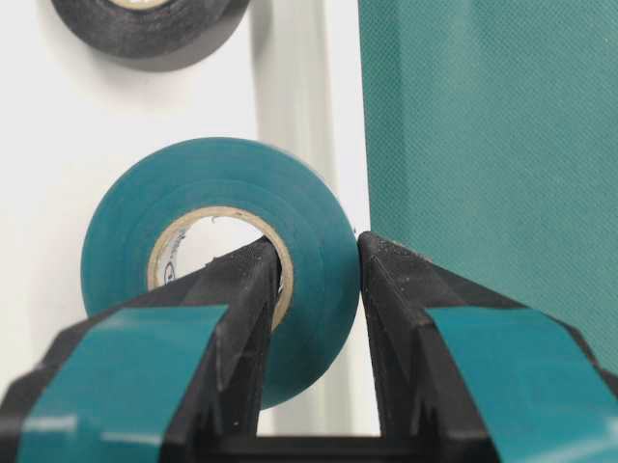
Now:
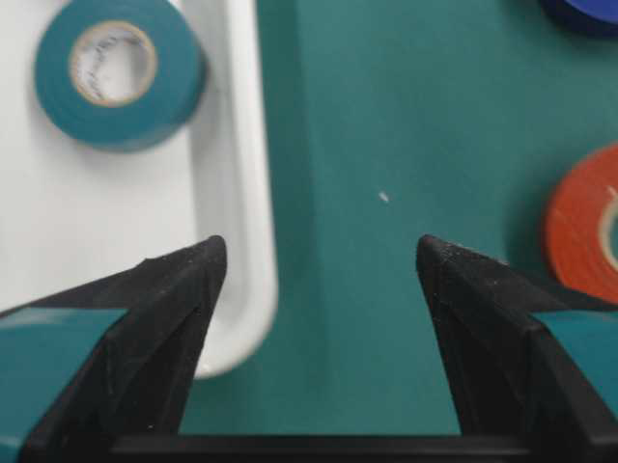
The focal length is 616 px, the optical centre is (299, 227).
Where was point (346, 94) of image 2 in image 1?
[463, 239]
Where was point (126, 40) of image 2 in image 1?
hidden
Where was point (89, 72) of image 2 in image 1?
hidden
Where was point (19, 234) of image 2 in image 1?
hidden
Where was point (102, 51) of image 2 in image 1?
hidden
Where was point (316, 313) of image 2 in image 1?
out of view
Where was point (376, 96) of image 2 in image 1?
[500, 246]
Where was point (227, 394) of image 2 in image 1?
out of view
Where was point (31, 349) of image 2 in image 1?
on the gripper
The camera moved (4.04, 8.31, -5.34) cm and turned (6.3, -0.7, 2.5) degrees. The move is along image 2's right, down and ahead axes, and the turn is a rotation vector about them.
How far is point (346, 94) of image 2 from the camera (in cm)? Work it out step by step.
Match in image 1: (463, 239)
Lens distortion: small
Corrected for the turn = (463, 239) rotated by (-6.3, 0.7, -2.5) degrees = (474, 300)
Parallax in y = 300 − 94 = 206 px
Pixels from centre = 300 − 227 = 73 px
Depth = (focal length × move down − pixels from centre × move ahead) / parallax = (616 × 8.31 − 73 × (-5.34)) / 206 = (5118.96 − (-389.82)) / 206 = 5508.78 / 206 = 26.7 cm
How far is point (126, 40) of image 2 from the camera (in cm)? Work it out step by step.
Match in image 1: hidden, so can't triangulate
Estimated depth ≈ 27.8 cm
